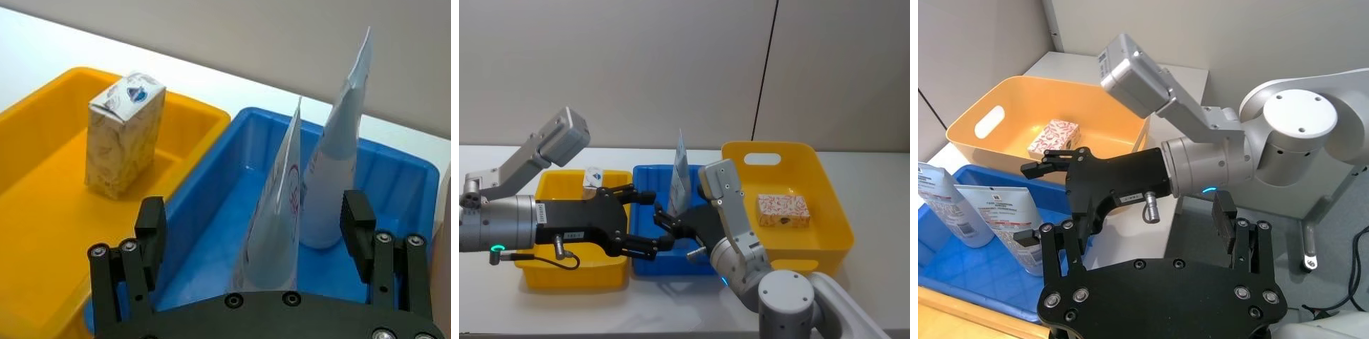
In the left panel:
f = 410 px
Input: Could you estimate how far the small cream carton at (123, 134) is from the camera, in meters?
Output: 0.307 m, roughly.
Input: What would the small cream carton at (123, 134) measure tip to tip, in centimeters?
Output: around 11.2 cm
